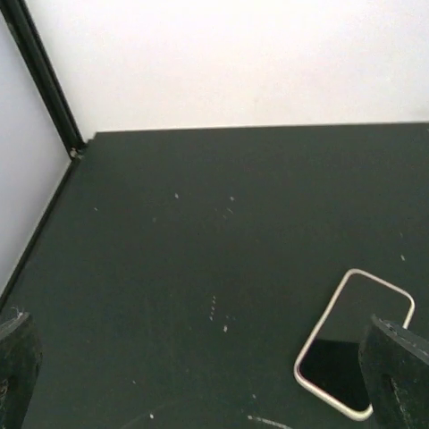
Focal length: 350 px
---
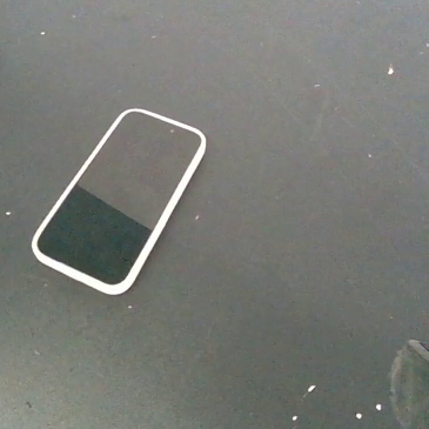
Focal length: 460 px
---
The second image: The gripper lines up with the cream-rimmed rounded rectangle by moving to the left.
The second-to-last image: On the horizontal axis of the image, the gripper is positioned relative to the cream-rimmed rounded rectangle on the left.
